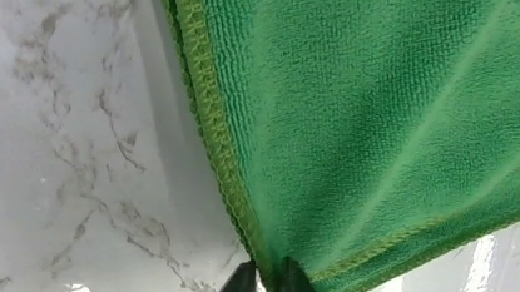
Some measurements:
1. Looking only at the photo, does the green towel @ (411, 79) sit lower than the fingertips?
No.
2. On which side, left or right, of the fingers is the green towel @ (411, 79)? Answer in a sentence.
To center on the green towel @ (411, 79), the arm must translate right.
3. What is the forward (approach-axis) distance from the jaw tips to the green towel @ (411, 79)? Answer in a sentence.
Looking down the gripper's axis, the fingertips are behind the green towel @ (411, 79) by 3.0 cm.
